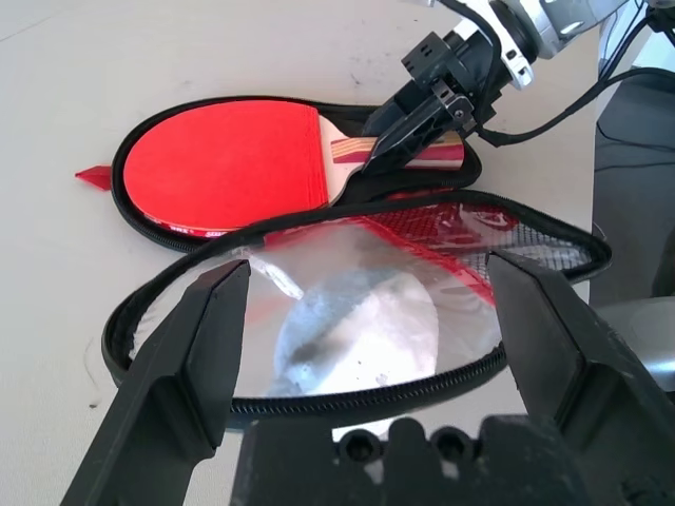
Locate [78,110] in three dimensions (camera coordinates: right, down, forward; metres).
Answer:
(-0.232, -0.129, 0.373)

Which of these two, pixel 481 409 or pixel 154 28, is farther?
pixel 154 28

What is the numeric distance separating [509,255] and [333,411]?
0.245 ft

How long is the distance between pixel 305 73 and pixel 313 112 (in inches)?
4.40

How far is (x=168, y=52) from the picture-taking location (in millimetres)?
449

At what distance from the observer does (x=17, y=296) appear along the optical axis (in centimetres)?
25.2

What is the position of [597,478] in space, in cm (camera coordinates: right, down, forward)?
(4.7, 4.1, 7.6)

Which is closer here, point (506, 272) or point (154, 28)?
point (506, 272)

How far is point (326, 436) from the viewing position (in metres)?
0.064

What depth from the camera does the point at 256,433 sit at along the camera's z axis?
0.214 ft

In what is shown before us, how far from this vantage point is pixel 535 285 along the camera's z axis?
98 millimetres

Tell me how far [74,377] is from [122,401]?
0.188 m

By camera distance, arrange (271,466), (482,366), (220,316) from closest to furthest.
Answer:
(271,466), (220,316), (482,366)

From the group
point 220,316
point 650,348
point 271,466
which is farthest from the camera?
point 650,348

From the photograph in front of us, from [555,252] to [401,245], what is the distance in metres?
0.110

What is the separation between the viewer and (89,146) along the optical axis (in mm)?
346

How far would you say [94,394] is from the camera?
0.731 feet

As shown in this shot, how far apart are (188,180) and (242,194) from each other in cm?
4.3

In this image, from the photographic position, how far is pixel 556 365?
0.086 meters

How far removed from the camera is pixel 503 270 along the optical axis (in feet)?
0.371

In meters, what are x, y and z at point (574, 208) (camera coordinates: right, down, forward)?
(0.197, -0.038, 0.346)

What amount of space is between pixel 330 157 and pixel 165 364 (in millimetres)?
272
